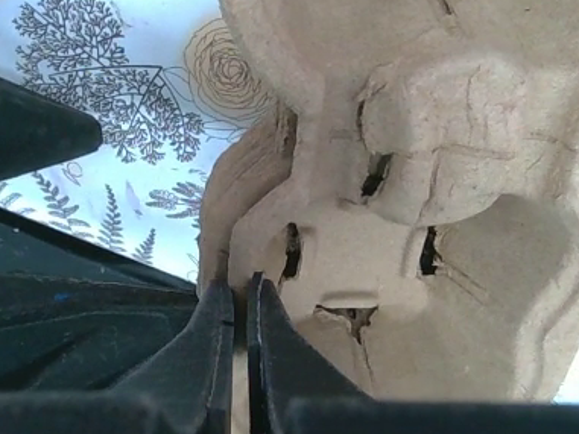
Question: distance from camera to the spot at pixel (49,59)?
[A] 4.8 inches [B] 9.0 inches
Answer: [B]

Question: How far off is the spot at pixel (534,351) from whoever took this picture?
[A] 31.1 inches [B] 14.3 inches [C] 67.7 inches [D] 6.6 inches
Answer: [D]

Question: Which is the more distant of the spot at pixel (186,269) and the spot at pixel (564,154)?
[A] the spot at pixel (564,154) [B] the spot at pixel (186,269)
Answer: [B]

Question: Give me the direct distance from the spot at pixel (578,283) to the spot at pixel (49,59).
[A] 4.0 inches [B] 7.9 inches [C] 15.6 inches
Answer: [B]

